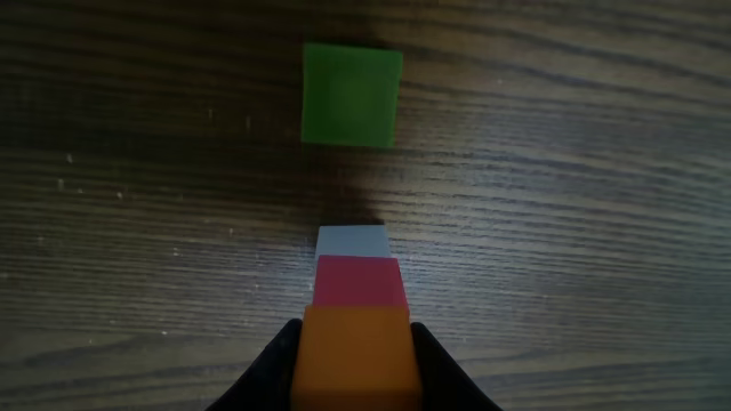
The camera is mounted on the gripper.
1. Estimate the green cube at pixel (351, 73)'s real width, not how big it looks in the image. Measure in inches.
about 1.0 inches
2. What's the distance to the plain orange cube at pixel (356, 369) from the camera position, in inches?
about 2.9 inches
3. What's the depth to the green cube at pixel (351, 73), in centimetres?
about 9.8 centimetres
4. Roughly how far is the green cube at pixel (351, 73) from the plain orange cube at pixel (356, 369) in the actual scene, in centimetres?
about 7.2 centimetres
